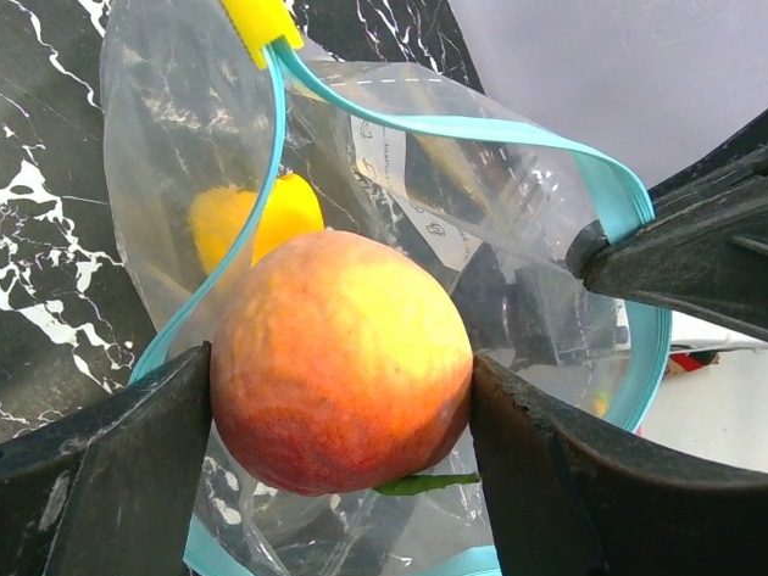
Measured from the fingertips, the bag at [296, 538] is 0.27 meters away.
